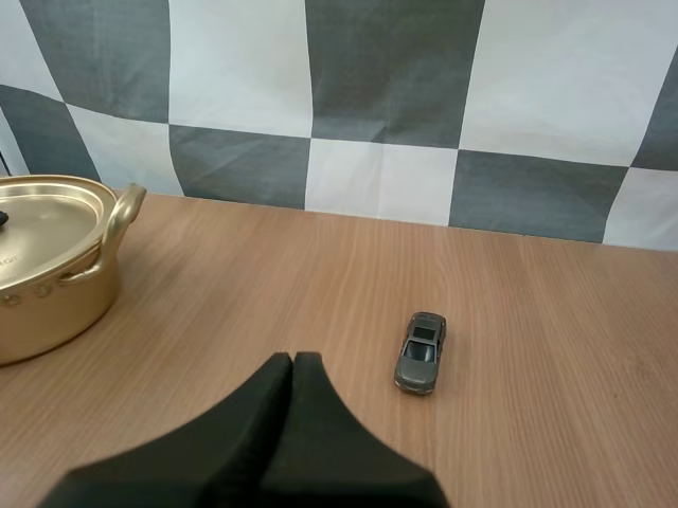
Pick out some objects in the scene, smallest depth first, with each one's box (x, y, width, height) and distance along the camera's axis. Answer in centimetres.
- gray toy car: [394, 312, 52, 83]; 25.8 cm
- gold metal pot: [0, 176, 146, 189]; 27.5 cm
- checkered cloth: [0, 0, 678, 249]; 37.8 cm

